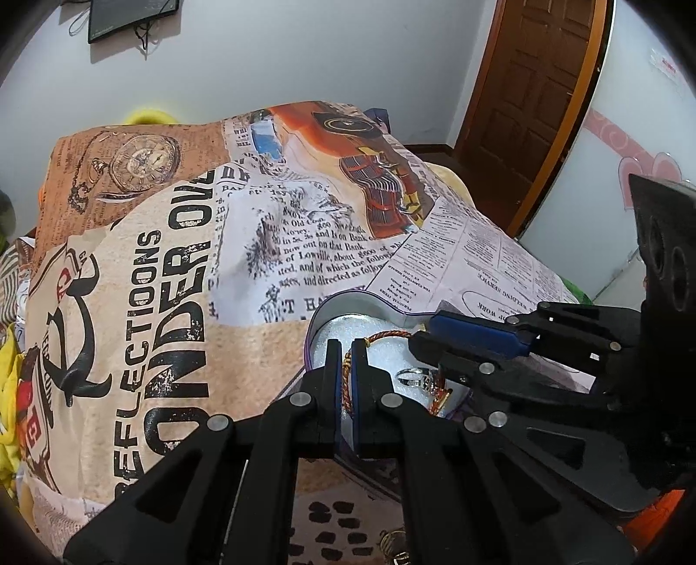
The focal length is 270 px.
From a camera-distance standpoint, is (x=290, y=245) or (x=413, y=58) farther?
(x=413, y=58)

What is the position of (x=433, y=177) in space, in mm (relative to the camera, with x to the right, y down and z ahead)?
(133, -162, 384)

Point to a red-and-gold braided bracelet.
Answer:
[385, 335]

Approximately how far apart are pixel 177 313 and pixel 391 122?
69.11 inches

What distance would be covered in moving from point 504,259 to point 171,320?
0.292 meters

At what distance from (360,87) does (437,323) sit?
1.521 meters

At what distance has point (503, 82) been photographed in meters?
1.211

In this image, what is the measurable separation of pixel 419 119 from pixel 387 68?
0.518 metres

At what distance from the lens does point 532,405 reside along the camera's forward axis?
2.88 inches

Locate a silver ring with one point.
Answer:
(413, 376)

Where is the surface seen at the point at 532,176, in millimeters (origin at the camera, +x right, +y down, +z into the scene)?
(1204, -685, 1357)

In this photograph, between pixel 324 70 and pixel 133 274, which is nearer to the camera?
pixel 133 274

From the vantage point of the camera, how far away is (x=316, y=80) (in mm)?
1059

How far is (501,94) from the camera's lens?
4.191 ft

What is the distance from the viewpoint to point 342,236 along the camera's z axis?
0.234 meters

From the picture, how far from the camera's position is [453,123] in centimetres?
175.4

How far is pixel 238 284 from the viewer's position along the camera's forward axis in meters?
0.170

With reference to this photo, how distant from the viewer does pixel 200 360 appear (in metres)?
0.129

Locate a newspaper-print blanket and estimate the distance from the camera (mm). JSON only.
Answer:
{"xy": [182, 278], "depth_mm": 166}

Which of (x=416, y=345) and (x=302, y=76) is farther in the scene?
(x=302, y=76)
